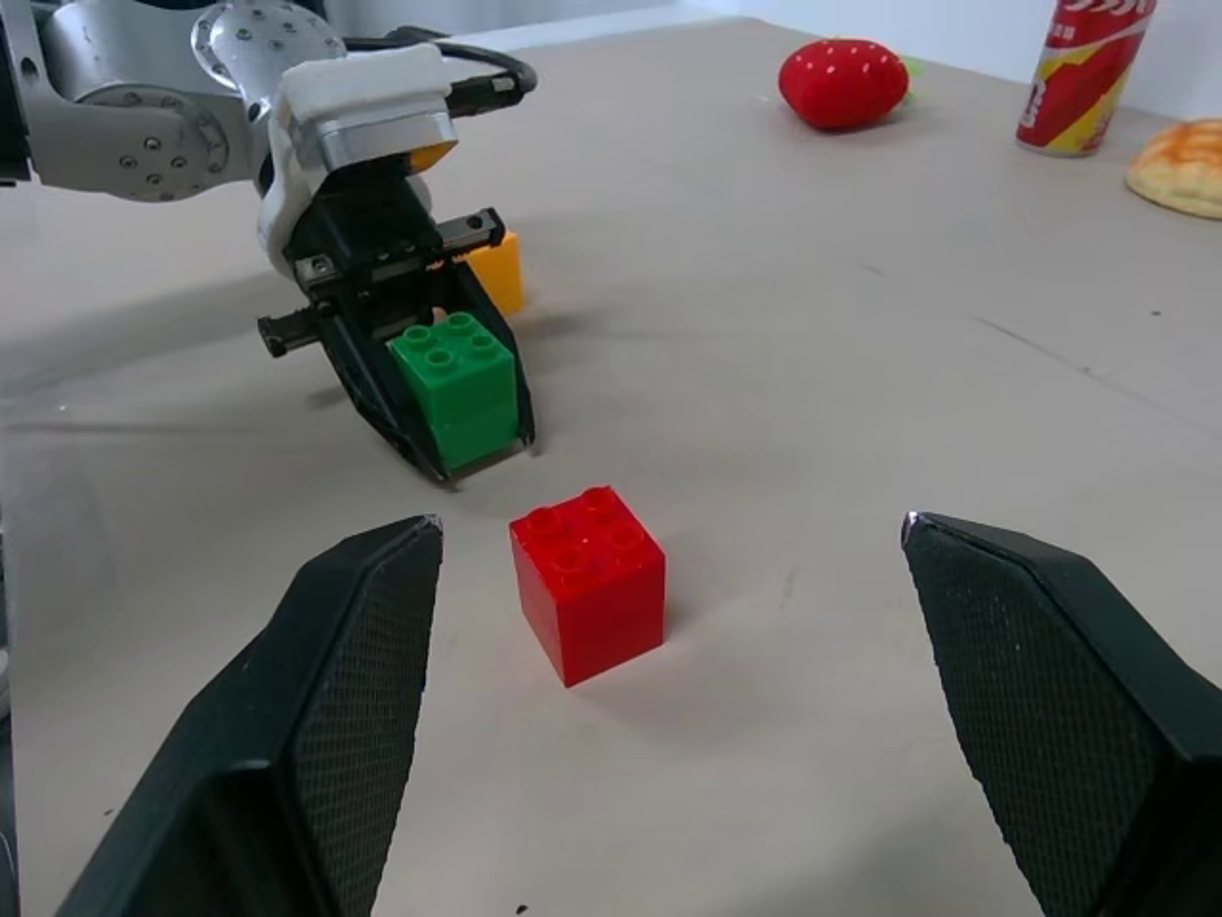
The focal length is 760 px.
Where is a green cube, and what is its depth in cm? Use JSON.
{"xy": [461, 371], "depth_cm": 24.8}
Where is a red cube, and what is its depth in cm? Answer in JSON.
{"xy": [592, 568], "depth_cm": 18.6}
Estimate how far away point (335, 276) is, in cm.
25.9
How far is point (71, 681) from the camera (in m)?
0.21
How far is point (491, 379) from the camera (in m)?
0.26
